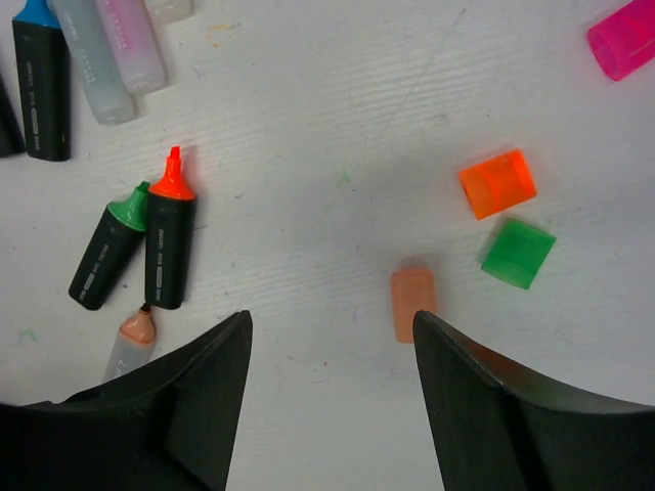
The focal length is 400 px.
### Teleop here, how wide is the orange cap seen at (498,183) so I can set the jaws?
about 3.1 cm

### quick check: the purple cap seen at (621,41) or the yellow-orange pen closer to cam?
the purple cap

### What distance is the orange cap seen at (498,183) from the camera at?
about 19.6 cm

